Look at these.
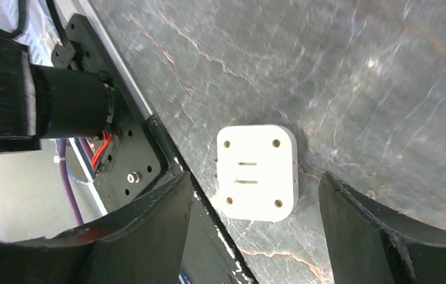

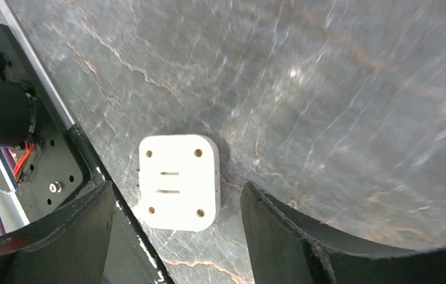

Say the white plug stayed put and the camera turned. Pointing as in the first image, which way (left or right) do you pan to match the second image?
Right.
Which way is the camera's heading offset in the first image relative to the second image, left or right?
Left.
